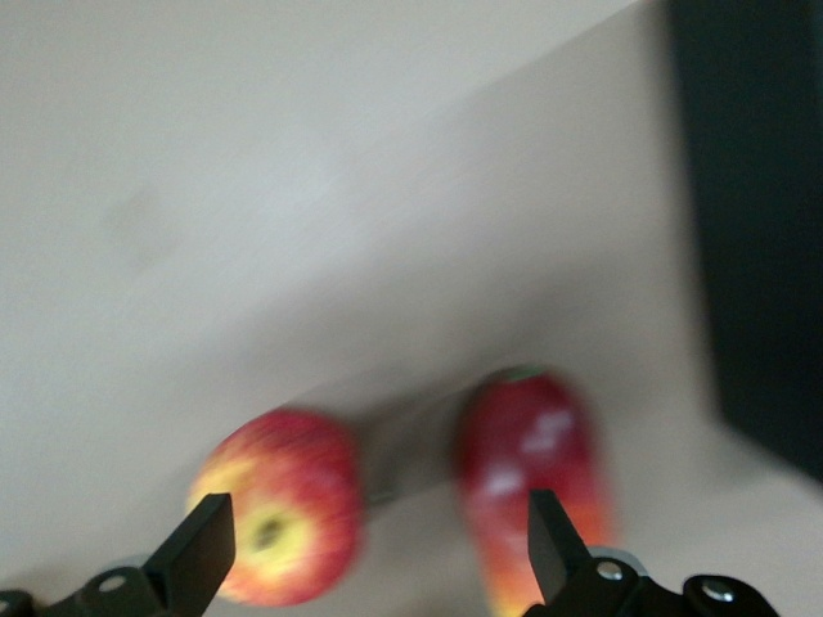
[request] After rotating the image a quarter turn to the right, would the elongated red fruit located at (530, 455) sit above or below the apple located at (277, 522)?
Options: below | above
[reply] below
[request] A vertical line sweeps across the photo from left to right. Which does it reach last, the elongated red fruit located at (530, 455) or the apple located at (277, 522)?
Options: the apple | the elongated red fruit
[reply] the elongated red fruit
